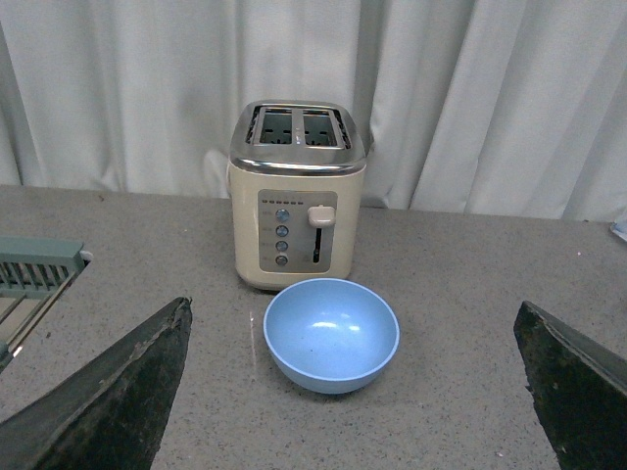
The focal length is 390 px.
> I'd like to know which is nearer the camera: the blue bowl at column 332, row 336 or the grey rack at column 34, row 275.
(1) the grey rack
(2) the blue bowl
(2)
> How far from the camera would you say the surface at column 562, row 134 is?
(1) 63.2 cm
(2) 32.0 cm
(1)
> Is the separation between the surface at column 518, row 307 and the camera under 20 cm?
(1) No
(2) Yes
(1)
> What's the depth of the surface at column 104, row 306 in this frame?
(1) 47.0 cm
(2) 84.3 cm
(1)
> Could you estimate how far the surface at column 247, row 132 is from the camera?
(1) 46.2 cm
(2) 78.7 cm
(1)
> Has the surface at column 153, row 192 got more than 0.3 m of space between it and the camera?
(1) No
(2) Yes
(2)
